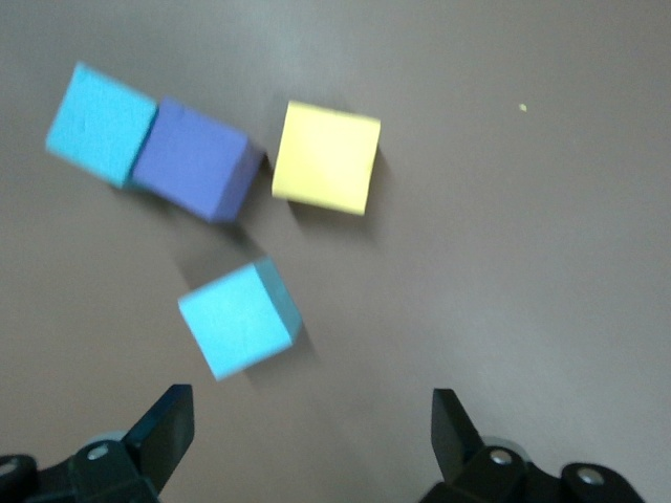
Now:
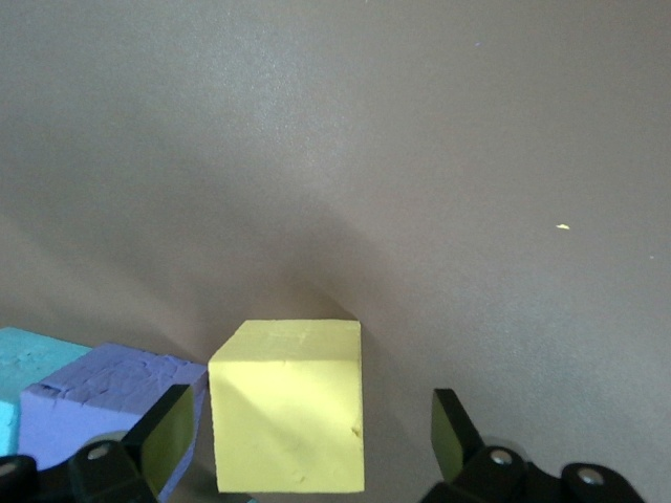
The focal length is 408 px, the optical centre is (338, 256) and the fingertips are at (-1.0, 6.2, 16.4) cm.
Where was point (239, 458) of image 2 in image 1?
[290, 168]
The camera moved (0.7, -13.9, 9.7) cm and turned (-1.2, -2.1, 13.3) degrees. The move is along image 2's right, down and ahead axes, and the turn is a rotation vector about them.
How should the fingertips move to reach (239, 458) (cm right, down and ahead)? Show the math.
In image 1: (290, 168)
Lens distortion: small
With the camera's turn undone = (290, 168) rotated by (1.2, 2.1, -13.3) degrees = (285, 171)
Shift in y = 171 - 458 = -287 px
Pixels from centre = 171 - 256 = -85 px
Depth = (focal length × move down - pixels from centre × move ahead) / shift = (408 × (-13.9) - (-85) × 9.7) / (-287) = (-5671.2 - (-824.5)) / (-287) = -4846.7 / (-287) = 16.9 cm
Right of the camera ≈ -4.2 cm
Down from the camera ≈ 8.5 cm
Offset = (right, down, depth) - fingertips = (-4.2, 8.5, 16.9) - (-1.0, 6.2, 16.4) = (-3.2, 2.3, 0.5) cm
Would the fingertips close on that exact spot? no
